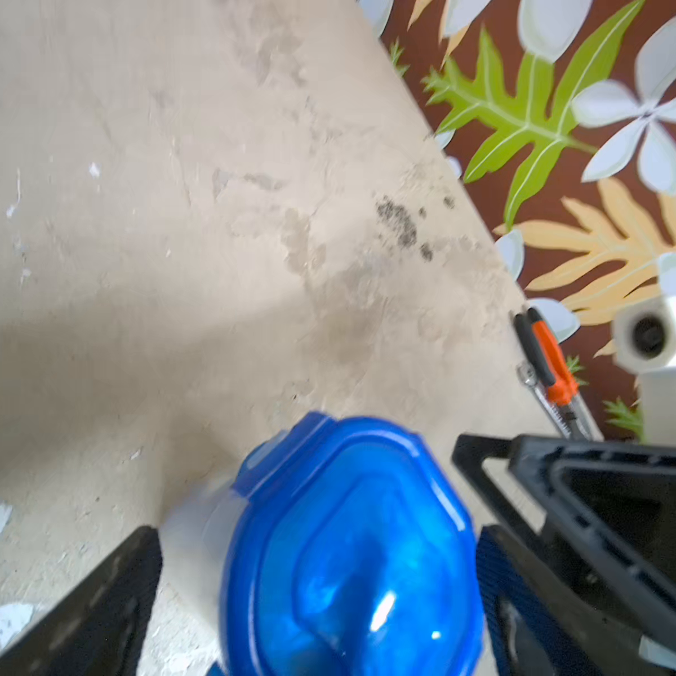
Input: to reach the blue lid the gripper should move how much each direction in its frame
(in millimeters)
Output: 7 to the right, 10 down, 1 back
